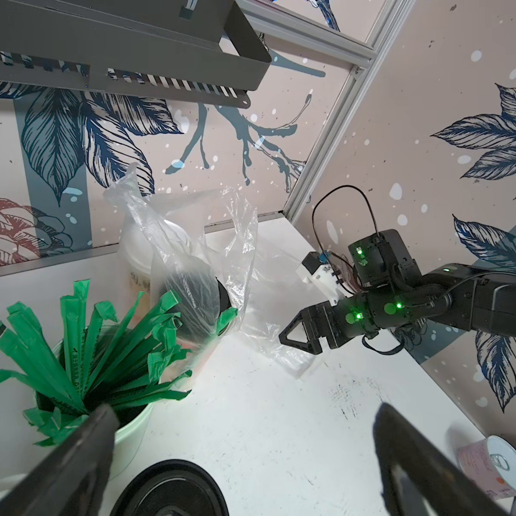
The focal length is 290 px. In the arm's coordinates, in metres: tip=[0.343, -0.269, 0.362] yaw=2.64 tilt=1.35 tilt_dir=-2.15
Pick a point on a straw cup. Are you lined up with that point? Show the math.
Straw cup: pixel (99, 379)
Spot straight below the gripper: below the image
Gap right in the image ≈ -0.077 m
Gap up in the image ≈ 0.106 m
Image right, in the arm's axes = (cos(yaw), sin(yaw)) = (cos(2.64), sin(2.64)) = (-0.877, 0.481)
Image up, in the arm's axes = (-sin(yaw), cos(yaw)) = (-0.481, -0.877)
Move = gap right * image right + gap up * image up = -0.077 * (-0.877, 0.481) + 0.106 * (-0.481, -0.877) = (0.017, -0.130) m
New position = tip + move = (0.343, -0.269) + (0.017, -0.130) = (0.360, -0.399) m
Distance to move = sqrt(0.017^2 + (-0.130)^2) = 0.131 m
Lined up (within 0.02 m)? 0.131 >= 0.02, so no
